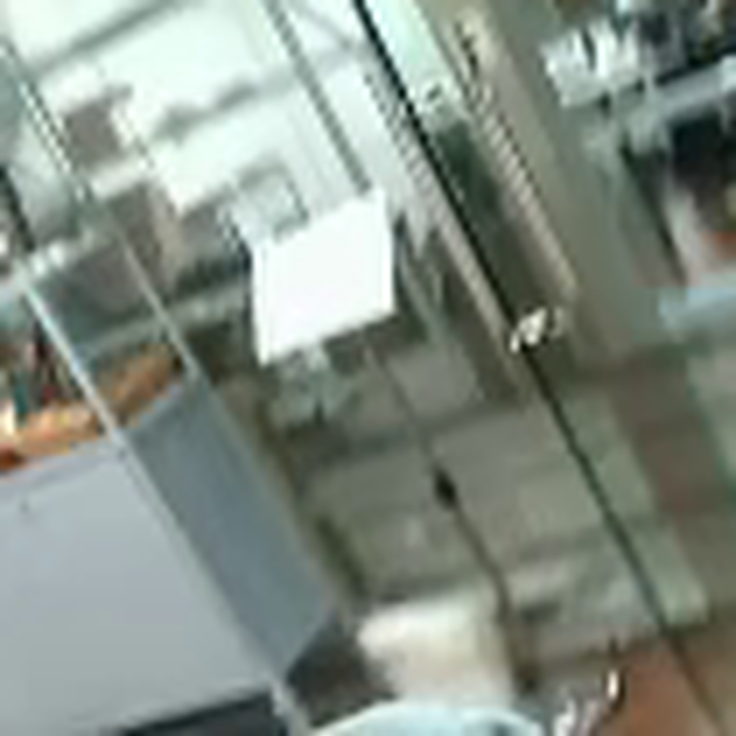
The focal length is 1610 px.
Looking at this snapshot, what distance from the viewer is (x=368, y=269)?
2.474 metres

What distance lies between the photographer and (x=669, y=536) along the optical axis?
2.578m

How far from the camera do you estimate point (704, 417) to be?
2.515 metres

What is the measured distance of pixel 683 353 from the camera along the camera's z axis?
2487mm

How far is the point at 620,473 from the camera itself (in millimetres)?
2553

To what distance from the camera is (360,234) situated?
2477 millimetres
